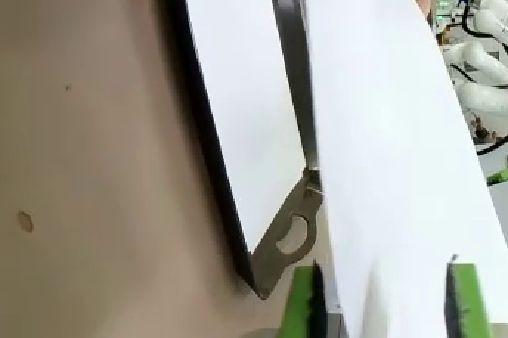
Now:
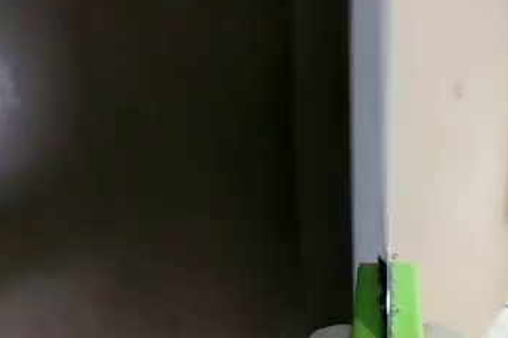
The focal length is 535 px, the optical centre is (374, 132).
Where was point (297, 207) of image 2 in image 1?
out of view
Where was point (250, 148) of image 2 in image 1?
out of view
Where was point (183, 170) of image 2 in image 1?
out of view
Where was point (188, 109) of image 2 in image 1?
out of view
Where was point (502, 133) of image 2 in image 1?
[160, 216]
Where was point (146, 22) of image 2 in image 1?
out of view
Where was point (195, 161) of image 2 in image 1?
out of view
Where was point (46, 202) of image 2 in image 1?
out of view
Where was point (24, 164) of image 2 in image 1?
out of view
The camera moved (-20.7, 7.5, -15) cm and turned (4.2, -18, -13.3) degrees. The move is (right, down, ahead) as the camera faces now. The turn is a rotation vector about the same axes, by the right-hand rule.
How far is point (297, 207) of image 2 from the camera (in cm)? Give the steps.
Same point in image 1: out of view, so can't triangulate
Estimated depth ≈ 30.3 cm
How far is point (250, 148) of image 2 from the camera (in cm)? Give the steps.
Same point in image 1: out of view, so can't triangulate
Estimated depth ≈ 26.5 cm
